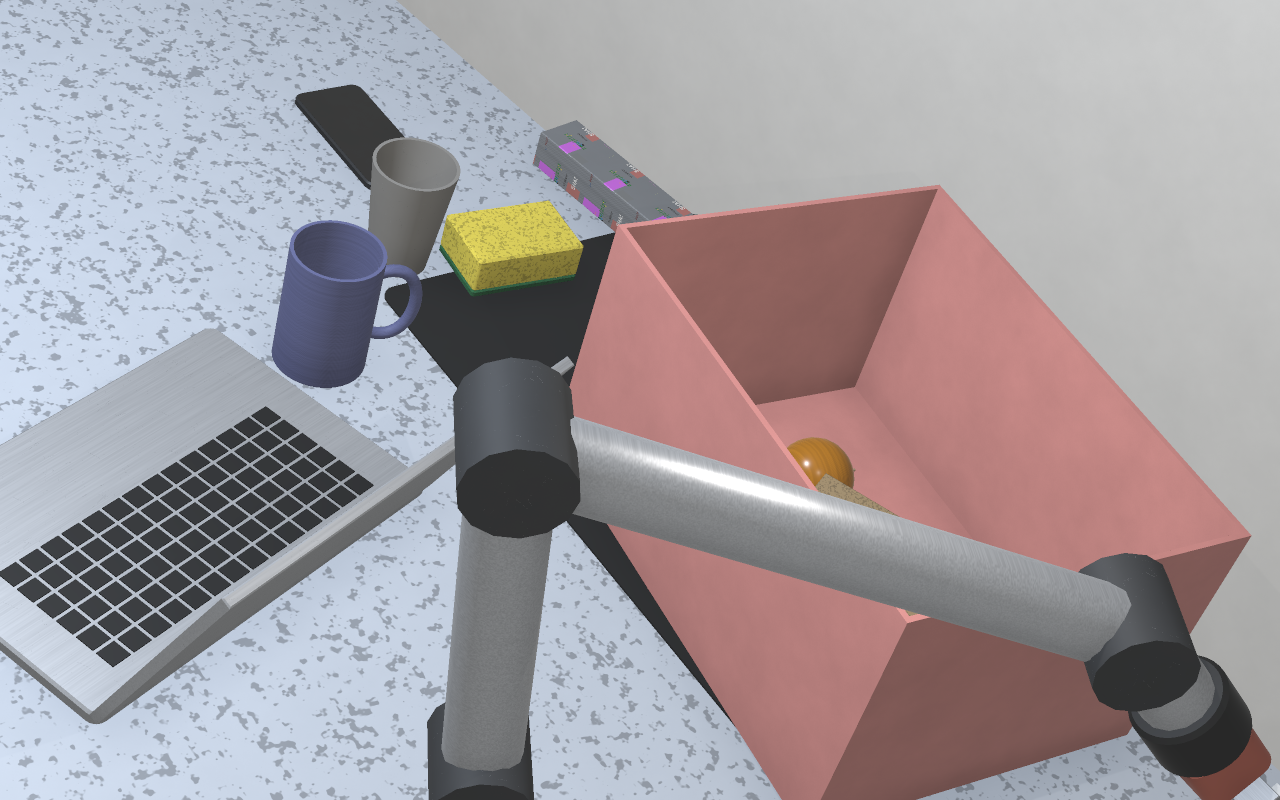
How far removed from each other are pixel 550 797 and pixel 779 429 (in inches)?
17.78

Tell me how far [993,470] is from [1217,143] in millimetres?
424

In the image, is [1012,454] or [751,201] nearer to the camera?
[1012,454]

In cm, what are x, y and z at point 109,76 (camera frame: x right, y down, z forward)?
(-48.1, -29.3, 188.3)

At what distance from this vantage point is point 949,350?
168.5 cm

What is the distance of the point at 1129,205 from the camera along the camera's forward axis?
1955mm

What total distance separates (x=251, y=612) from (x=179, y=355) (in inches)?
10.71

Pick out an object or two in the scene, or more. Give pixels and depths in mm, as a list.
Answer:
- laptop (177, 516): 1489 mm
- box (602, 178): 1885 mm

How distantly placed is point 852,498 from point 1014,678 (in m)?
0.204

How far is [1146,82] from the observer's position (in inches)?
74.76

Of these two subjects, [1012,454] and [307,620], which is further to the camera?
[1012,454]

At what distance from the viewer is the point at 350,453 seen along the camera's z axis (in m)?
1.582

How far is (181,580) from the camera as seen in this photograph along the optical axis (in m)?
1.446

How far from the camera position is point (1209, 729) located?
1237 mm

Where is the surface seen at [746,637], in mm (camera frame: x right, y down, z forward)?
(75, 166, 1455)

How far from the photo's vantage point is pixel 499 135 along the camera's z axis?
1.965 metres

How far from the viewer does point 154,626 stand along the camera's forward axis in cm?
141.0

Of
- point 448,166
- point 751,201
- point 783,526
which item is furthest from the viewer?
point 751,201
